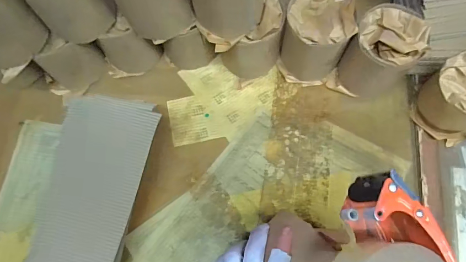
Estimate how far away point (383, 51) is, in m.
0.439
